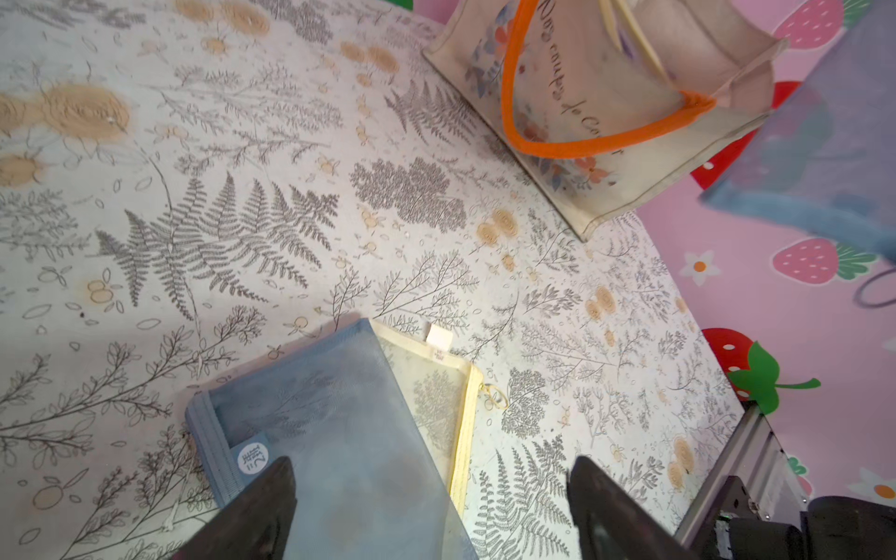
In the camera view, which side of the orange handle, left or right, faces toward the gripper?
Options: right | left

left

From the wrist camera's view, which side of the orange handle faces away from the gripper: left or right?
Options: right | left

right

